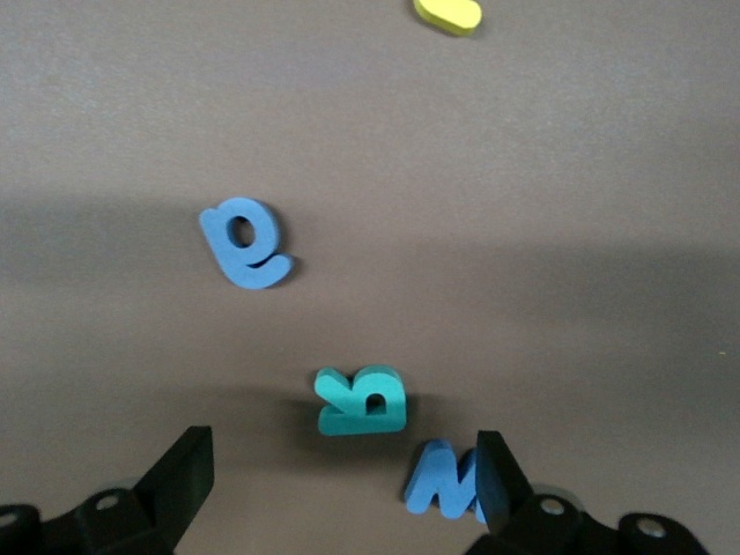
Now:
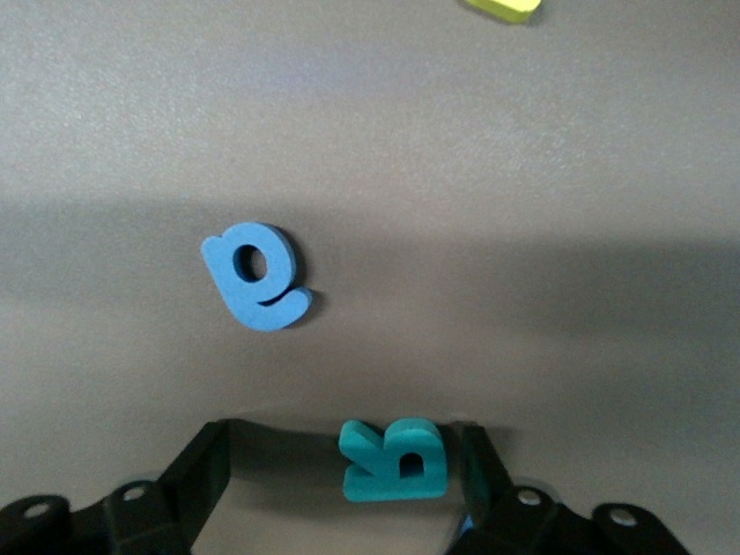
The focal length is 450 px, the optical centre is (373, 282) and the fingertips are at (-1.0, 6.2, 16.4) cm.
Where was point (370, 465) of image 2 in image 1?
[341, 405]
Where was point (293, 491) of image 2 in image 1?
[274, 430]
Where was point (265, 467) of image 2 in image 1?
[248, 411]
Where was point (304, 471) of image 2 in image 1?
[284, 412]
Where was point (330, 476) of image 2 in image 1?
[306, 417]
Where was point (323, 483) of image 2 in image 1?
[299, 423]
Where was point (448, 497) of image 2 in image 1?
[407, 432]
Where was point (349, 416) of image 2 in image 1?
[323, 364]
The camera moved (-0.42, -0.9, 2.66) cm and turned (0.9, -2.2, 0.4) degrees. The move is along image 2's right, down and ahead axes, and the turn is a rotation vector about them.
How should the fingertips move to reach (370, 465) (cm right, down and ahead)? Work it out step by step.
Match in image 1: (341, 405)
Lens distortion: small
Corrected for the turn = (341, 405) rotated by (-0.9, 2.2, -0.4) degrees = (359, 413)
Parallax in y = 413 - 465 = -52 px
Pixels from centre = 413 - 282 = 131 px
Depth = (focal length * move down - pixels from centre * move ahead) / parallax = (450 * (-0.9) - 131 * 2.66) / (-52) = (-405 - 348.46) / (-52) = -753.46 / (-52) = 14.5 cm
Right of the camera = (x - centre x) * depth / focal length = (370 - 373) * 14.5 / 450 = -0.1 cm
Down from the camera = (y - centre y) * depth / focal length = (465 - 282) * 14.5 / 450 = 5.9 cm
Offset = (right, down, depth) - fingertips = (-0.1, 5.9, 14.5) - (-1.0, 6.2, 16.4) = (0.9, -0.3, -1.9) cm
Between the fingers? yes
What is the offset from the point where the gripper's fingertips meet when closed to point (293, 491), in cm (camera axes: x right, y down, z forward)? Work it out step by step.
Match in image 1: (274, 430)
Lens distortion: small
Corrected for the turn = (274, 430) rotated by (-0.9, 2.2, -0.4) degrees = (293, 437)
Parallax in y = 437 - 491 = -54 px
Pixels from centre = 437 - 282 = 155 px
Depth = (focal length * move down - pixels from centre * move ahead) / parallax = (450 * (-0.9) - 155 * 2.66) / (-54) = (-405 - 412.3) / (-54) = -817.3 / (-54) = 15.1 cm
Right of the camera = (x - centre x) * depth / focal length = (293 - 373) * 15.1 / 450 = -2.7 cm
Down from the camera = (y - centre y) * depth / focal length = (491 - 282) * 15.1 / 450 = 7.0 cm
Offset = (right, down, depth) - fingertips = (-2.7, 7.0, 15.1) - (-1.0, 6.2, 16.4) = (-1.7, 0.8, -1.3) cm
Between the fingers? yes
